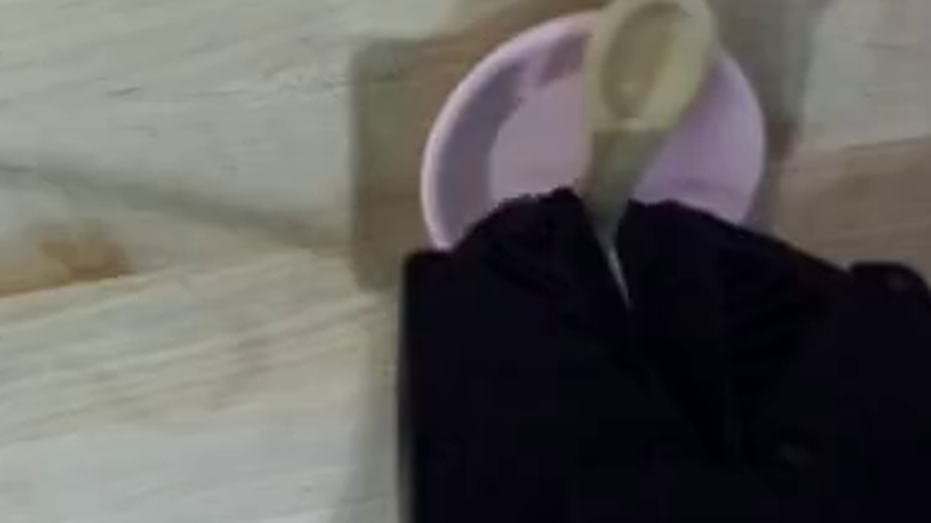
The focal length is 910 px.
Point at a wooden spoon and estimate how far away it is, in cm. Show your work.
Position in the image: (651, 46)
Edge pixels: (583, 78), (672, 130)
Span in pixels = sqrt((672 - 583)**2 + (130 - 78)**2) = 103 px
Actual span ~ 2.3 cm
Depth = focal length * actual span / span in pixels = 910 * 2.3 / 103 = 20.3 cm
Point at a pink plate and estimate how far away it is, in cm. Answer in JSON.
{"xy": [506, 151], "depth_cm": 21.0}
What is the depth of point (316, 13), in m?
0.20
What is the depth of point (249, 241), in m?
0.22
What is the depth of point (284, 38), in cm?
20.0
